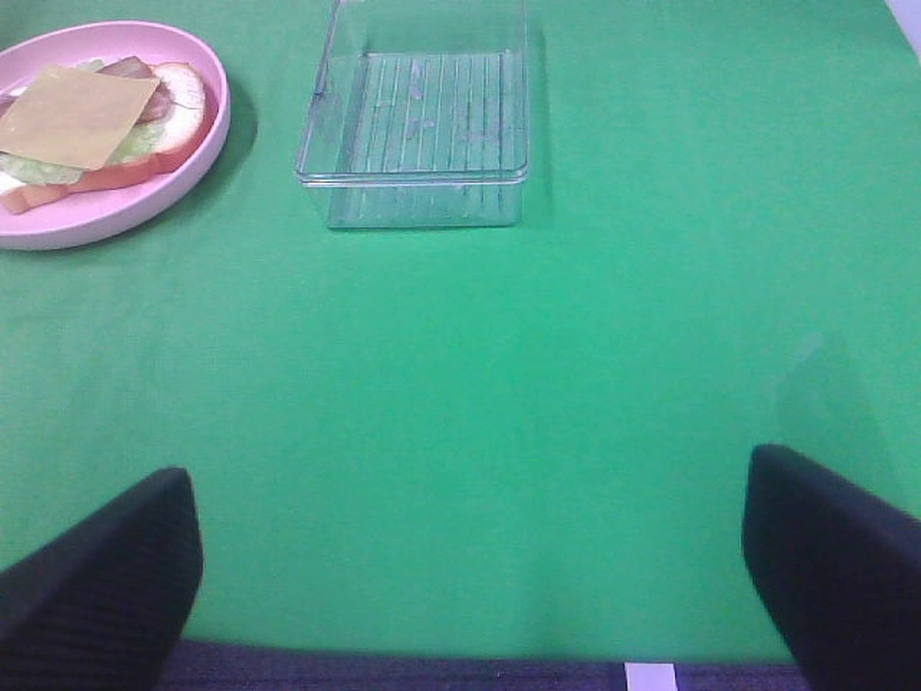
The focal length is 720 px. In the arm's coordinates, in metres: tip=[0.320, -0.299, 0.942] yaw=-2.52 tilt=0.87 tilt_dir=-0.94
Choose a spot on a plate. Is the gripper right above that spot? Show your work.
Plate: pixel (88, 216)
Spot straight below the gripper: (456, 635)
Offset right in the image ≈ -0.228 m
Offset up in the image ≈ 0.245 m
Image right, in the arm's axes = (cos(yaw), sin(yaw)) = (cos(-2.52), sin(-2.52)) = (-0.813, -0.582)
Image up, in the arm's axes = (-sin(yaw), cos(yaw)) = (0.582, -0.813)
Move = offset right × image right + offset up × image up = -0.228 × (-0.813, -0.582) + 0.245 × (0.582, -0.813) = (0.328, -0.066) m
Goal = tip + move = (0.320, -0.299) + (0.328, -0.066) = (0.648, -0.365) m
Length of the move = √(0.328² + (-0.066)²) = 0.335 m
Lined up (within 0.02 m)? 0.335 ≥ 0.02, so no
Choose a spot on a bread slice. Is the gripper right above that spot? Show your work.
Bread slice: pixel (187, 123)
Spot straight below the gripper: (456, 635)
Offset right in the image ≈ -0.172 m
Offset up in the image ≈ 0.310 m
Image right, in the arm's axes = (cos(yaw), sin(yaw)) = (cos(-2.52), sin(-2.52)) = (-0.813, -0.582)
Image up, in the arm's axes = (-sin(yaw), cos(yaw)) = (0.582, -0.813)
Move = offset right × image right + offset up × image up = -0.172 × (-0.813, -0.582) + 0.310 × (0.582, -0.813) = (0.320, -0.152) m
Goal = tip + move = (0.320, -0.299) + (0.320, -0.152) = (0.640, -0.451) m
Length of the move = √(0.320² + (-0.152)²) = 0.354 m
Lined up (within 0.02 m)? 0.354 ≥ 0.02, so no
